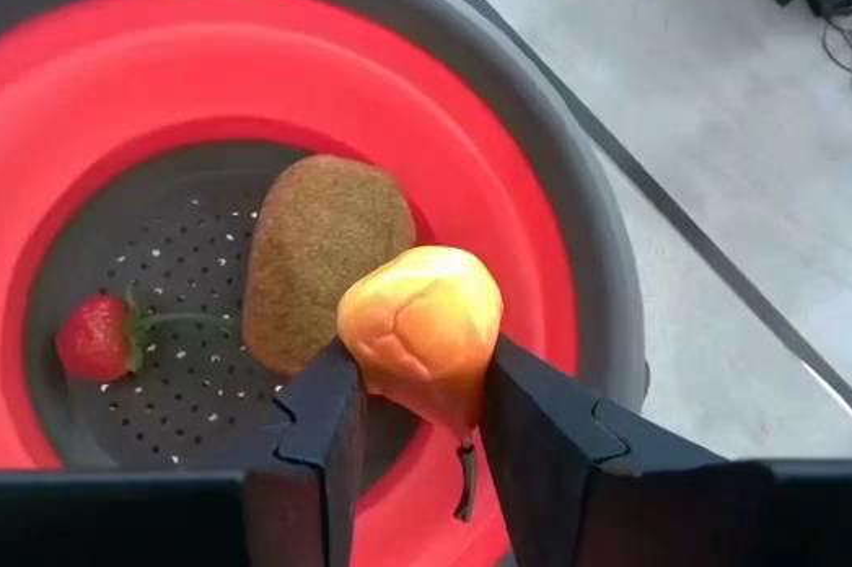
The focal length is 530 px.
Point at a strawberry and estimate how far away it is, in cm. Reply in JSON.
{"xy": [95, 338], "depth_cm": 16.1}
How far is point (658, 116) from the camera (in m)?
1.648
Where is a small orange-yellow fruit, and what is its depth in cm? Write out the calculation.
Position in the image: (421, 333)
Opposite edges: (399, 403), (435, 246)
Span in the image = √((435 − 399)² + (403 − 246)²) = 161 px
Physical span ≈ 2.9 cm
Distance = focal length × physical span / span in the image = 530 × 2.9 / 161 = 9.5 cm
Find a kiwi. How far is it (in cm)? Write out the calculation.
Position in the image: (323, 248)
Opposite edges: (243, 327), (382, 169)
Span in the image = √((382 − 243)² + (327 − 169)²) = 210 px
Physical span ≈ 6.3 cm
Distance = focal length × physical span / span in the image = 530 × 6.3 / 210 = 15.9 cm
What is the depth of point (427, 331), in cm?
8.8
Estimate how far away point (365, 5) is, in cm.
16.2
